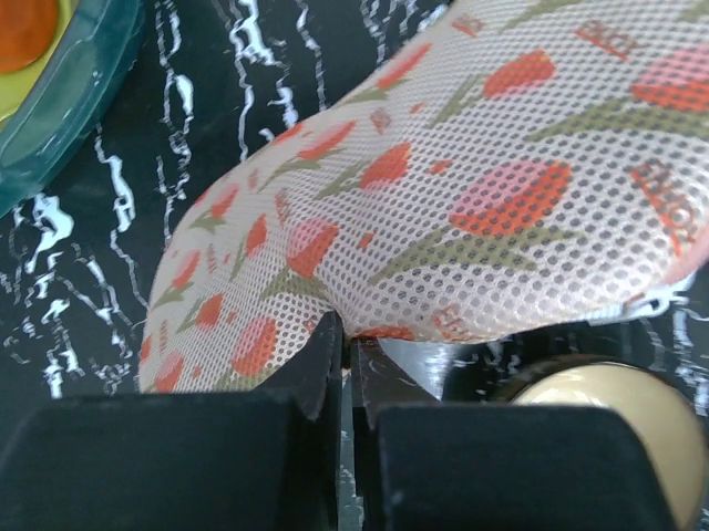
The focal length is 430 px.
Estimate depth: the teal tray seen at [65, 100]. 222 mm
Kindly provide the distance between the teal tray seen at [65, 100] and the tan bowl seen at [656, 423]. 379 mm
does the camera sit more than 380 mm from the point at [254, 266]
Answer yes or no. no
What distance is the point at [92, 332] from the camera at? 306 mm
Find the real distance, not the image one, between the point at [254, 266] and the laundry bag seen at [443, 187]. 75 mm
